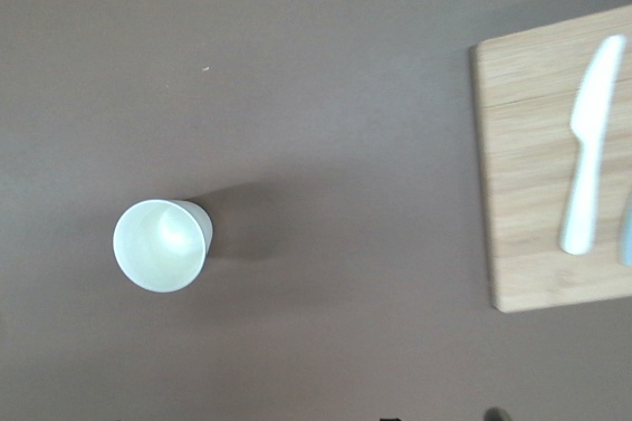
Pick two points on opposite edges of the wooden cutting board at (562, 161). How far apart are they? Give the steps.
Actual span ≈ 23.5 cm
Endpoints: (553, 25), (573, 302)
Span in the image = √((573 - 553)² + (302 - 25)²) = 278 px
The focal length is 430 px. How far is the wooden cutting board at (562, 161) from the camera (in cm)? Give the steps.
Depth = focal length · actual span / span in the image = 430 · 23.5 / 278 = 36.3 cm
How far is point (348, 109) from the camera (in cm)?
38.2
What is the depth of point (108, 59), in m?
0.393
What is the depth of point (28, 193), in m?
0.436
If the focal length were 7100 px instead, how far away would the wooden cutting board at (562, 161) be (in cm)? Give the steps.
Depth = focal length · actual span / span in the image = 7100 · 23.5 / 278 = 600.2 cm
